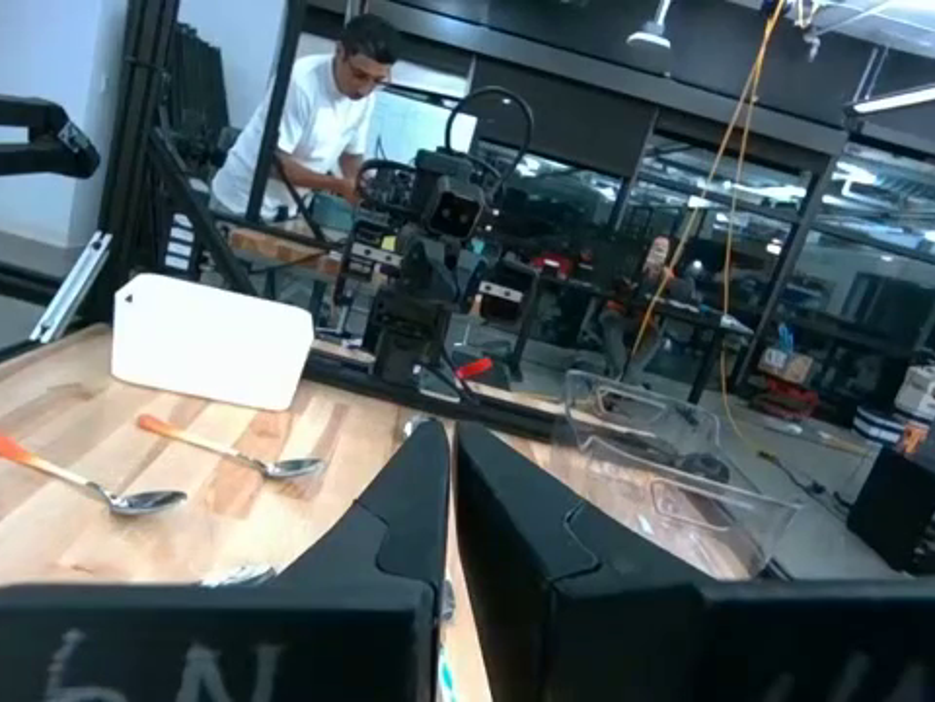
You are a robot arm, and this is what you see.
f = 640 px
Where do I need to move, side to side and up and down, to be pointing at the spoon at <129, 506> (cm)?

Left by 17.8 cm; down by 17.3 cm.

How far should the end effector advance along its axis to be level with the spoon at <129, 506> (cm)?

Approximately 23.2 cm.

